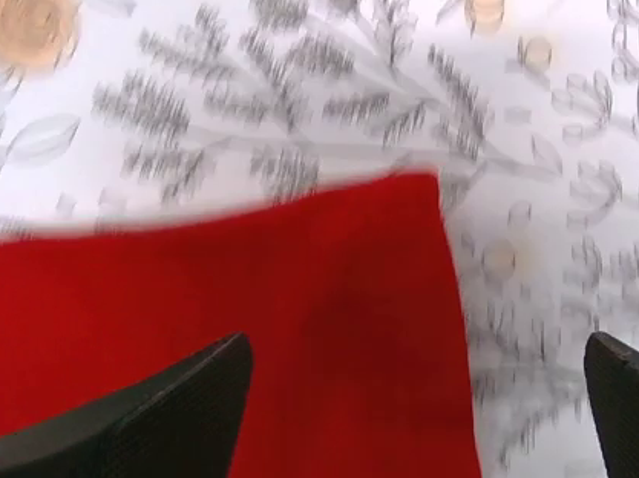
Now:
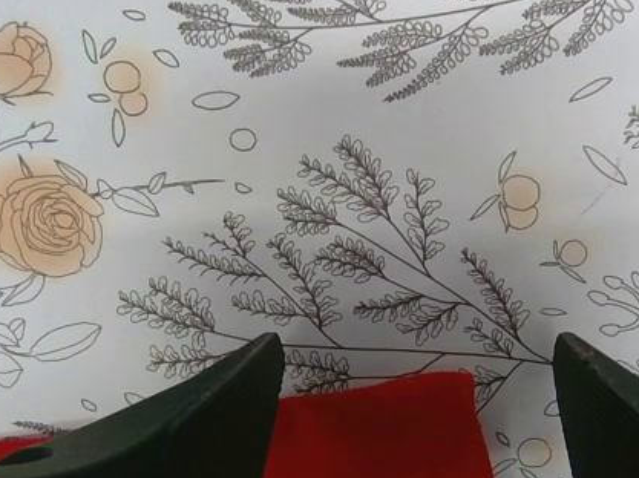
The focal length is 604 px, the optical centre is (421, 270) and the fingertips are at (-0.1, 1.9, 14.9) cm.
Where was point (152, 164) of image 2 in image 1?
out of view
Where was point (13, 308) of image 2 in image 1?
out of view
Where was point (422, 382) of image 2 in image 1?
[390, 187]
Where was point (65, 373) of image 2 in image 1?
[43, 168]
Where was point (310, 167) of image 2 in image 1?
out of view
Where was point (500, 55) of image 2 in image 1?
out of view
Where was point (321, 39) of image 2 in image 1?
out of view
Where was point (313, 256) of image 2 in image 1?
[285, 51]
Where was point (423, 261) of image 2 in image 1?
[392, 57]
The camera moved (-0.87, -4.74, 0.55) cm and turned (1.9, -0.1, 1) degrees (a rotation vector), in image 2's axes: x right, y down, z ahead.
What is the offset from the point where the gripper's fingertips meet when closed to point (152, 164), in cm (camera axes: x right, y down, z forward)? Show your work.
In image 1: out of view, so can't triangulate
Depth by eye: about 14.8 cm
Right of the camera = (x - centre x) * depth / focal length = (152 - 421) * 14.8 / 604 = -6.6 cm
Down from the camera = (y - centre y) * depth / focal length = (164 - 270) * 14.8 / 604 = -2.6 cm
Offset = (right, down, depth) - fingertips = (-6.6, -2.6, 14.8) - (-0.1, 1.9, 14.9) = (-6.5, -4.5, -0.1) cm
Between the fingers? no
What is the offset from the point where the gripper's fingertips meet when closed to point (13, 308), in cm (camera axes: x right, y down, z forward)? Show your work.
In image 1: out of view, so can't triangulate
Depth by eye: about 15.4 cm
Right of the camera: about -10.6 cm
Down from the camera: about 1.0 cm
Offset = (right, down, depth) - fingertips = (-10.6, 1.0, 15.4) - (-0.1, 1.9, 14.9) = (-10.5, -0.9, 0.5) cm
Between the fingers? no
